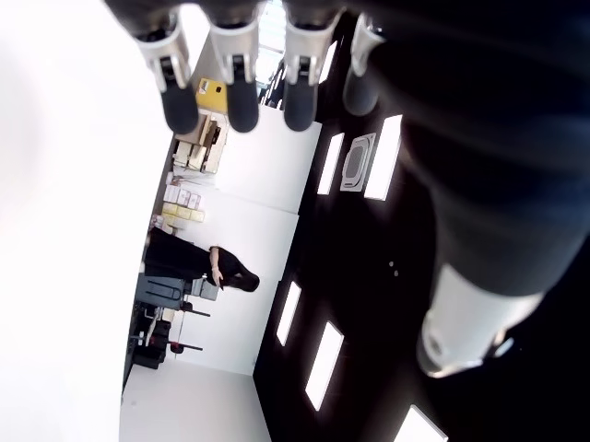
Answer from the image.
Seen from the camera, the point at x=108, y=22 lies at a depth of 16.2 cm.
